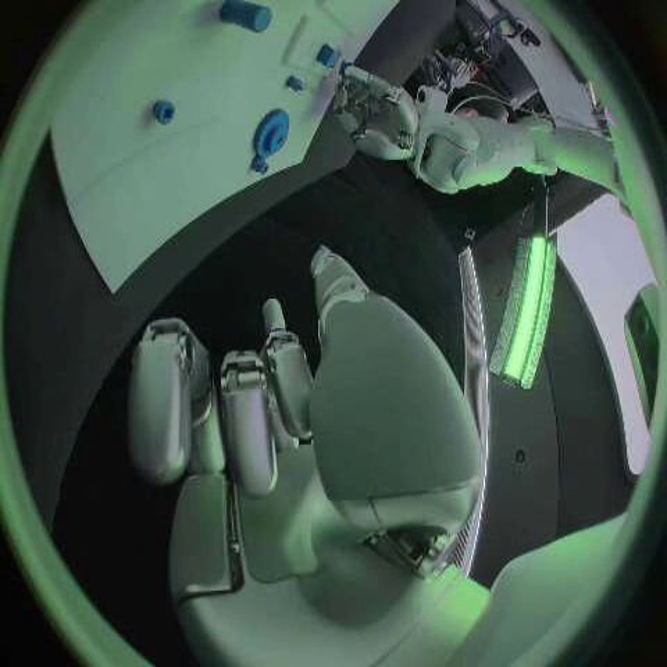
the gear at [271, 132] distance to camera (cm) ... 19
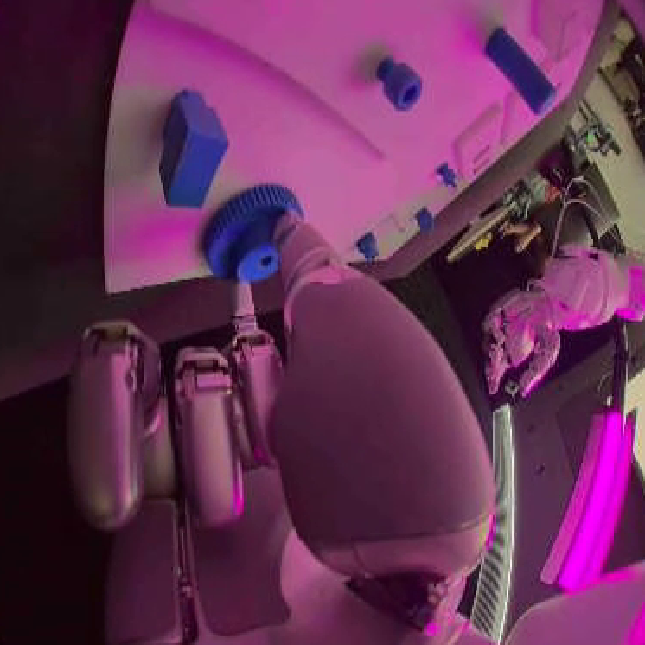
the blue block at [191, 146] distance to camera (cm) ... 5
